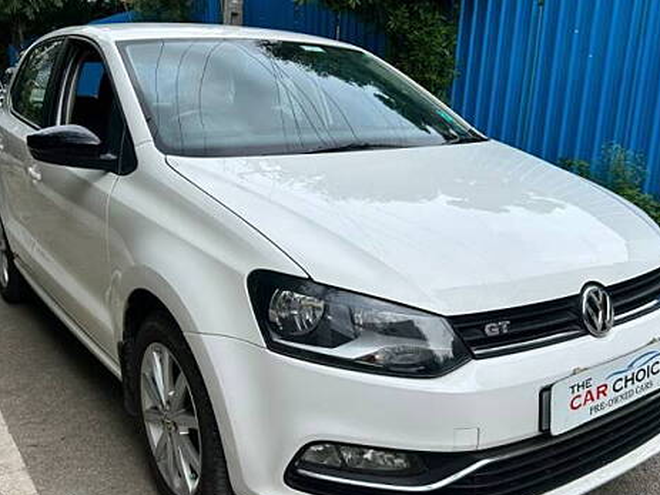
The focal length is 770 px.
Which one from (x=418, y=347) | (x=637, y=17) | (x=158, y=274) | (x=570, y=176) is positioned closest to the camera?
(x=418, y=347)

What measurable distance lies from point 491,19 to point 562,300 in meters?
6.19

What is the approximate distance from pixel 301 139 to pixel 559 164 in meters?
4.76

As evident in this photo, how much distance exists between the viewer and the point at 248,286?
213 cm

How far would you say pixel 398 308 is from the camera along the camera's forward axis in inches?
79.4

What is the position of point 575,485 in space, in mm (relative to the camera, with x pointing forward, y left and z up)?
(2233, -722, -701)

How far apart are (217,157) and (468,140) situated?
1.30 metres

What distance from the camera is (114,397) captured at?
3.62 metres

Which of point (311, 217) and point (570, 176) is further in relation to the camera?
point (570, 176)

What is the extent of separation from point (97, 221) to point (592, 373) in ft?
6.13

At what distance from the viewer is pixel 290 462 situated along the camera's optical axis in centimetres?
207

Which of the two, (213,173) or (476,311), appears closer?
(476,311)

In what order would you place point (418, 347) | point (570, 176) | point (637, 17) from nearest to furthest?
point (418, 347) < point (570, 176) < point (637, 17)

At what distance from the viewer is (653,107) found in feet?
21.7

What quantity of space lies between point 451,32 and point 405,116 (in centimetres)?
483

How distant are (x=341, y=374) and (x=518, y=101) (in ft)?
20.3

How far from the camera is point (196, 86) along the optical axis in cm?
316

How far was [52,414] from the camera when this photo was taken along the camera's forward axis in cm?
343

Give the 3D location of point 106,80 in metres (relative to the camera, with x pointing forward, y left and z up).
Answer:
(3.25, 0.93, 0.69)

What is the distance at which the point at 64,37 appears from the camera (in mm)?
3972

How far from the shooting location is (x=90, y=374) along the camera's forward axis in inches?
152

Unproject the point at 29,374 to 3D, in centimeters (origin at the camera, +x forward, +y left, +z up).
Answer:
(386, 151, -64)

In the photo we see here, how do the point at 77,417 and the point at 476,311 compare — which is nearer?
the point at 476,311
